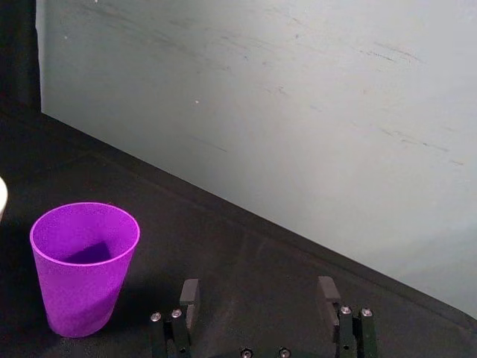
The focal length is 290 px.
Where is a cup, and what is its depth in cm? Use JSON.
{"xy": [83, 242], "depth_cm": 22.5}
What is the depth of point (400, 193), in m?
0.63
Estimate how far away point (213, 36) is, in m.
0.64
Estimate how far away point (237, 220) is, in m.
0.40
